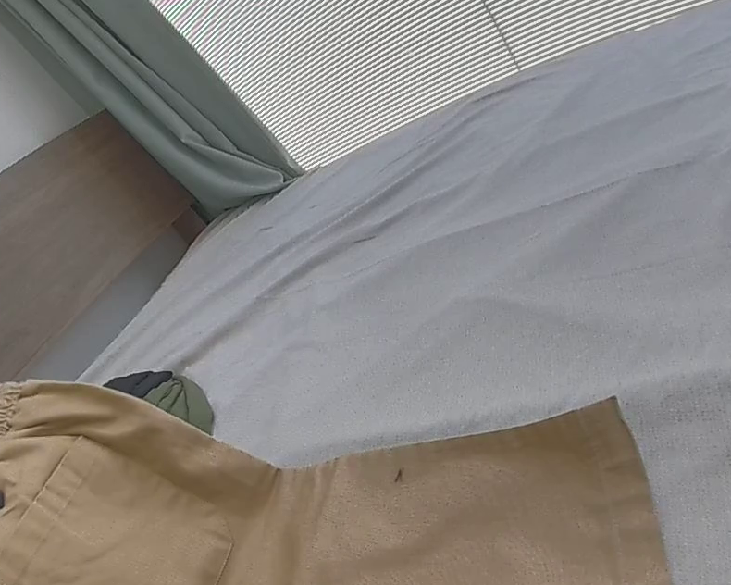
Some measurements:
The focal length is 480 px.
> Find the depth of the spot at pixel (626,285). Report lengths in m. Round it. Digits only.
0.36
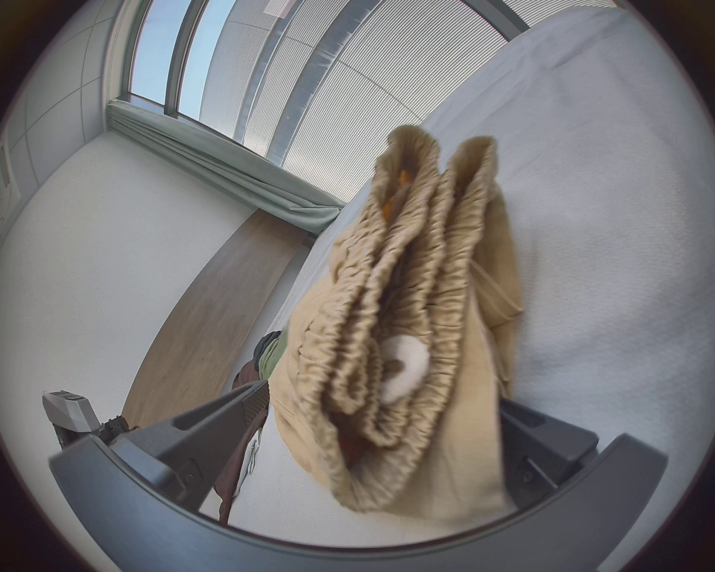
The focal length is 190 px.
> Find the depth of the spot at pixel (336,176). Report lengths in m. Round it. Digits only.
1.03
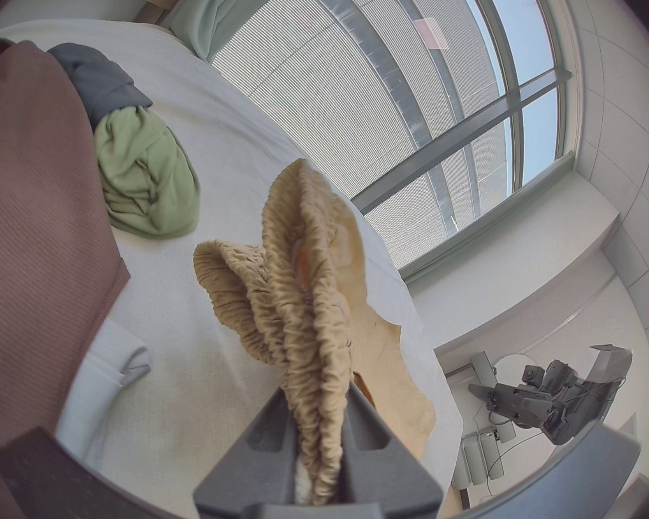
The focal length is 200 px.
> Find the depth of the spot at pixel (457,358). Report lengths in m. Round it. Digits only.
1.95
